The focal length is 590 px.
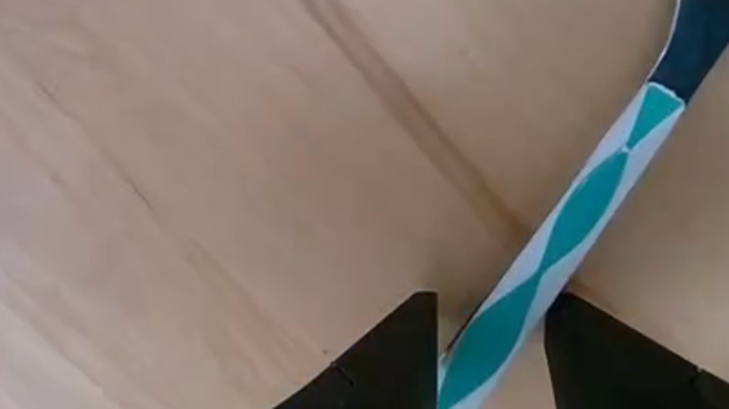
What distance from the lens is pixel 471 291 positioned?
0.322 feet

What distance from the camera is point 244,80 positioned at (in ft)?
0.314

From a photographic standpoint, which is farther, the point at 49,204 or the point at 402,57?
the point at 49,204

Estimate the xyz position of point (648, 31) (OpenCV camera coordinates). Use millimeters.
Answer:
(39, -24, 77)

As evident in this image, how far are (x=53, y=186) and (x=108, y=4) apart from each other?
3.5cm

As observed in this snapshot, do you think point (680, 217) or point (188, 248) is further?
point (188, 248)

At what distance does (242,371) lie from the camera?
0.117 meters

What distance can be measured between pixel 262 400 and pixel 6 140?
0.214ft

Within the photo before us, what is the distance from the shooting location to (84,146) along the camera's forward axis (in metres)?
0.107

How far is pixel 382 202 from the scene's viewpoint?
0.097 m

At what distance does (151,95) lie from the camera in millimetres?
101

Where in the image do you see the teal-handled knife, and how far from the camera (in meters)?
[584,220], 0.086 meters

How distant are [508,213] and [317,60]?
3.8cm

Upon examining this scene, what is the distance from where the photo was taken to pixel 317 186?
99 mm

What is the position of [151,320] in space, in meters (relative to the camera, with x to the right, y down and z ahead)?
(-0.040, 0.022, 0.118)

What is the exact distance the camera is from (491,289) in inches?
3.81

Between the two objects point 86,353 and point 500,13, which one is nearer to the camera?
point 500,13
